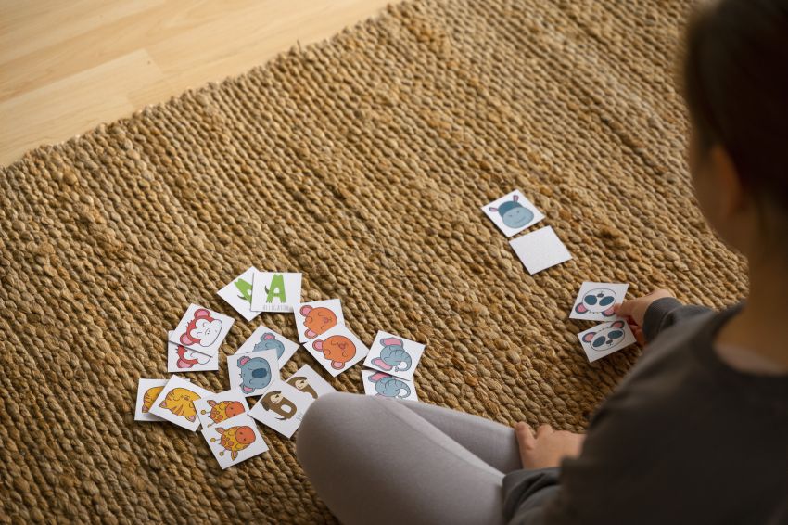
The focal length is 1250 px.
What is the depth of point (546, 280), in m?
1.624
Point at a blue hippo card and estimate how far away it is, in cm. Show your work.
Pixel: (513, 213)
Edges: (482, 210), (543, 215)
Size in pixels = sqrt((543 - 482)**2 + (215 - 210)**2) = 61 px
Real size ~ 8.2 cm
Distance from the camera = focal length * real size / size in pixels = 1250 * 8.2 / 61 = 168.0 cm
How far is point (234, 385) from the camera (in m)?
1.533
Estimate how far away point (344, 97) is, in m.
1.766
